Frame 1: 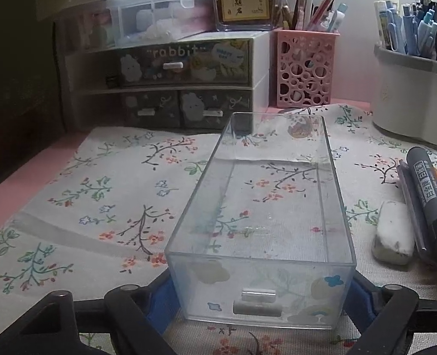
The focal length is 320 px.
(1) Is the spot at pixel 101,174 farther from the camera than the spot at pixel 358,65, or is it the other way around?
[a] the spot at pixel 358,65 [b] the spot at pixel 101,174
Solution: [a] the spot at pixel 358,65
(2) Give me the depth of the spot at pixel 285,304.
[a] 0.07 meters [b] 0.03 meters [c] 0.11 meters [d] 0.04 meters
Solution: [c] 0.11 meters
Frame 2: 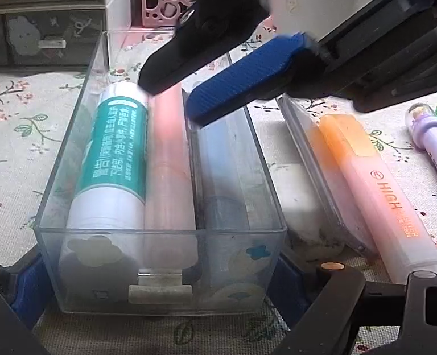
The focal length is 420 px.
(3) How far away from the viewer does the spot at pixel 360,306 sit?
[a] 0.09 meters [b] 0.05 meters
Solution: [a] 0.09 meters
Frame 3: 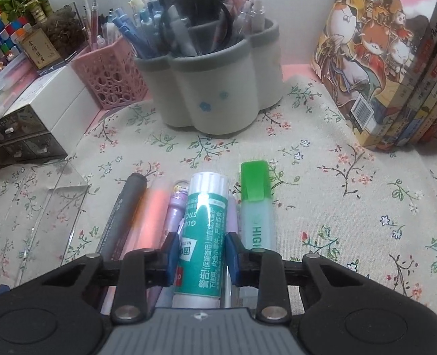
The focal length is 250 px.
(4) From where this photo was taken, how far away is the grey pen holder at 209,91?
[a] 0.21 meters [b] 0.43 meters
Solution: [a] 0.21 meters
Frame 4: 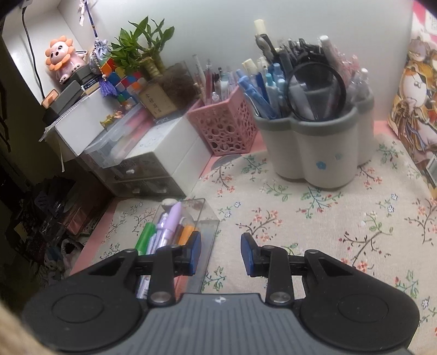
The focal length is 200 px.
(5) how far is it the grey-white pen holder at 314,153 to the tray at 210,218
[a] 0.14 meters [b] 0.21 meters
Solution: [a] 0.14 meters
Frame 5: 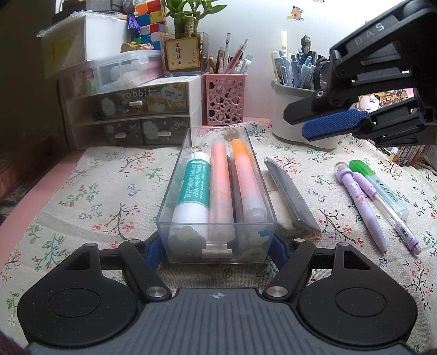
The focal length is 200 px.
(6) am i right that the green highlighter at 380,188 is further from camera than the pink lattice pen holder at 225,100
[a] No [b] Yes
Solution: [a] No
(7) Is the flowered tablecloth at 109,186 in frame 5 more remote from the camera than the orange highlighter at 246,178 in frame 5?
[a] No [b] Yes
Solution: [b] Yes
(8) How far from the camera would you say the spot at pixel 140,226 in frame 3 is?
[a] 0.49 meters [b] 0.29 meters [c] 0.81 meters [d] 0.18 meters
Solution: [d] 0.18 meters
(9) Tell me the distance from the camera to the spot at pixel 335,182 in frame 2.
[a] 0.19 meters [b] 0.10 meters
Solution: [a] 0.19 meters
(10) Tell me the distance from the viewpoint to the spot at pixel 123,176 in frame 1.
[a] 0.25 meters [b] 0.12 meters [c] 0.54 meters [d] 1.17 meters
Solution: [a] 0.25 meters
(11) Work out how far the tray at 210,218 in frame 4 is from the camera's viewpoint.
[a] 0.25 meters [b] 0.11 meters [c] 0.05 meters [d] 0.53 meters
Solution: [a] 0.25 meters
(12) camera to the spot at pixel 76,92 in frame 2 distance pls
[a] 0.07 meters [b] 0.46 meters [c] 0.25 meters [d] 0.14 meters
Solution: [c] 0.25 meters
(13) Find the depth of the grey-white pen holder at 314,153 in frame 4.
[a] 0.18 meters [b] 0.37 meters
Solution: [a] 0.18 meters
